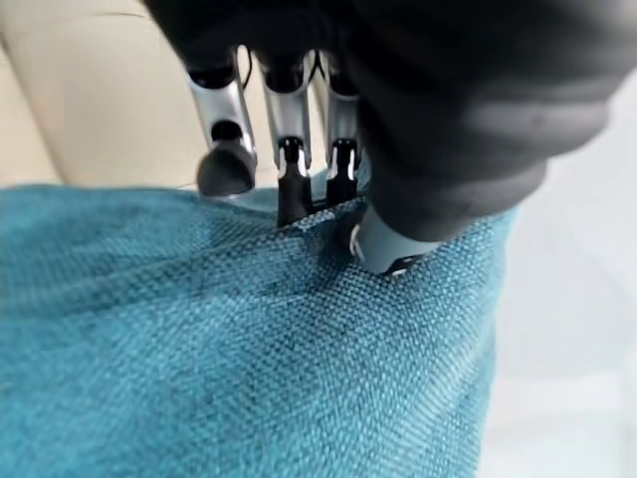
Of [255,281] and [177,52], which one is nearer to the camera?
[177,52]

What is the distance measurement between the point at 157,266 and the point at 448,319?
10.0 cm

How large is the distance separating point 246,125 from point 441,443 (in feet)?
0.441

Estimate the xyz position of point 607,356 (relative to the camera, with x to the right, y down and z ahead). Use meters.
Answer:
(0.368, 0.129, 0.406)

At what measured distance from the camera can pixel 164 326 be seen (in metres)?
0.099

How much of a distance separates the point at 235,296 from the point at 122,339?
0.117 ft

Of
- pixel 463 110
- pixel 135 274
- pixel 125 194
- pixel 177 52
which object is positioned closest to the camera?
pixel 463 110

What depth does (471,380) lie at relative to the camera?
0.374 feet

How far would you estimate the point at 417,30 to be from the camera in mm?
46

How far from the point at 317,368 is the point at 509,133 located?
78 millimetres

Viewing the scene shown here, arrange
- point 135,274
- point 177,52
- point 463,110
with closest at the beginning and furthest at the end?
point 463,110
point 177,52
point 135,274

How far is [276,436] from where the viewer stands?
88 millimetres

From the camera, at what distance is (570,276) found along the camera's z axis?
385 mm

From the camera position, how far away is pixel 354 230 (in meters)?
0.103

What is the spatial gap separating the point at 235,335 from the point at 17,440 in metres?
0.063

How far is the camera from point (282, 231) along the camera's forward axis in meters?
0.109

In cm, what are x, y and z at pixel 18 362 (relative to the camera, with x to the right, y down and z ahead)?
(-9.2, 3.2, 9.2)

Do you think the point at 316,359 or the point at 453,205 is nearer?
the point at 453,205

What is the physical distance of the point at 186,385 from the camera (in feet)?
0.308

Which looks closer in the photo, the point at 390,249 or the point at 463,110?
the point at 463,110

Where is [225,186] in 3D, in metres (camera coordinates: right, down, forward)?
(-0.037, -0.026, 0.115)

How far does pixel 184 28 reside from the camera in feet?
0.225

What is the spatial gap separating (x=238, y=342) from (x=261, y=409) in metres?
0.021
